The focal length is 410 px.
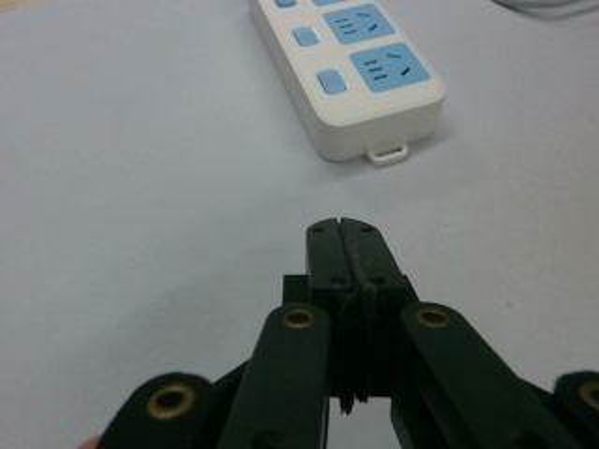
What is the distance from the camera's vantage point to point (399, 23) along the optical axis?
11.33 inches

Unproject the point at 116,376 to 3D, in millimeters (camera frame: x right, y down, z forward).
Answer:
(-75, 62, 166)

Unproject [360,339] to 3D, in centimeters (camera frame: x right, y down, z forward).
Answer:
(1.2, 2.3, 8.0)

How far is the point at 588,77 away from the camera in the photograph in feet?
0.826

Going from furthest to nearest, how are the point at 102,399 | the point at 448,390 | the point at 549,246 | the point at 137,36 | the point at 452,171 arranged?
the point at 137,36, the point at 452,171, the point at 549,246, the point at 102,399, the point at 448,390

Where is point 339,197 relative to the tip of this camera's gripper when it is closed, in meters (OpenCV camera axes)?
(0.009, -0.020, 0.096)

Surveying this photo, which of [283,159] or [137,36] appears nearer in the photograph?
[283,159]

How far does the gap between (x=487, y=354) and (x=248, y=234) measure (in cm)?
14.8

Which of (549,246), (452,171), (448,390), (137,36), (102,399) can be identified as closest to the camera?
(448,390)

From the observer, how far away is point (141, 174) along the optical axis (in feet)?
0.726

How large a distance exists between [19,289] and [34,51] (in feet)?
0.611

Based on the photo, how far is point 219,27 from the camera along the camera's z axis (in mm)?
291

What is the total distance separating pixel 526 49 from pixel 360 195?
0.170 metres

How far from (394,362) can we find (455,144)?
0.179 m

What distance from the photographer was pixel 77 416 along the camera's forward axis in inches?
6.26

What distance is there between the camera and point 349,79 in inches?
8.38

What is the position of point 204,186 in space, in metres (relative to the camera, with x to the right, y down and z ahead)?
(-0.050, -0.020, 0.216)

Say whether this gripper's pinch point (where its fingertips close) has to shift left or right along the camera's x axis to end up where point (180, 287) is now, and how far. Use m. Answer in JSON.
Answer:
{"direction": "left", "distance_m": 0.066}

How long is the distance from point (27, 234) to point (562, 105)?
30.6cm

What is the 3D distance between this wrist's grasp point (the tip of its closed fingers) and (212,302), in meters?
0.090

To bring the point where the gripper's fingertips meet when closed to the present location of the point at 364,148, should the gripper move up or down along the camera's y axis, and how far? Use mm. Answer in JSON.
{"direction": "up", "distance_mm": 46}

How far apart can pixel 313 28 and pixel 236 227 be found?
0.420 feet

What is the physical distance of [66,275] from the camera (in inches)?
7.52

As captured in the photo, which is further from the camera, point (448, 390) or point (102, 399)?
point (102, 399)

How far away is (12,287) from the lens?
0.189 meters

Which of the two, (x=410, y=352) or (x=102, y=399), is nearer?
(x=410, y=352)

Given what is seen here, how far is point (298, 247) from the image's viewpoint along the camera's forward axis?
194 millimetres
